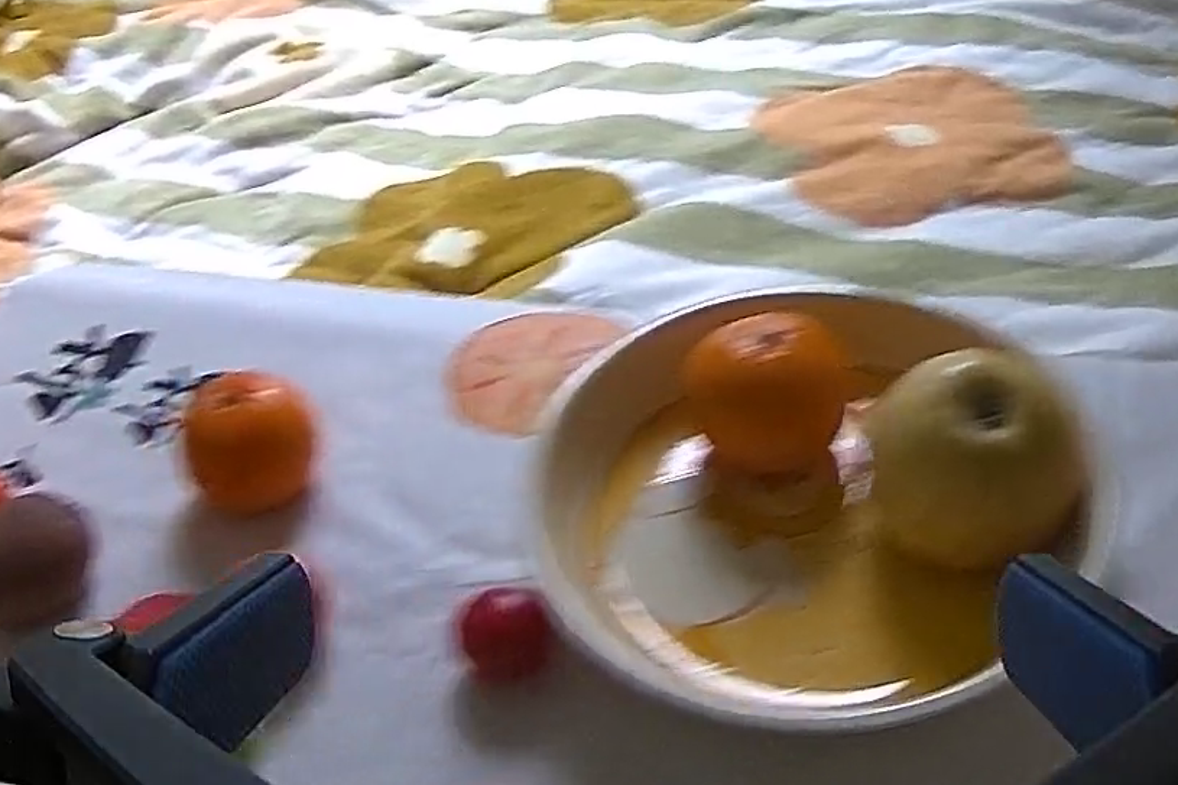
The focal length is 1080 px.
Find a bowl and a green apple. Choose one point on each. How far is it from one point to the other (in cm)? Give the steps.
Bowl: at (599, 434), depth ~ 40.1 cm
Green apple: at (976, 441), depth ~ 31.8 cm
Gap across the image ~ 11.9 cm
Depth gap = 40.1 - 31.8 = 8.3 cm
Total distance = sqrt(gap across the image**2 + depth gap**2) = sqrt(11.9**2 + 8.3**2) = 14.5 cm
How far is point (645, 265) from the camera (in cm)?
81.2
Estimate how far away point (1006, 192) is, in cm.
86.5
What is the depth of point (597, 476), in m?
0.393
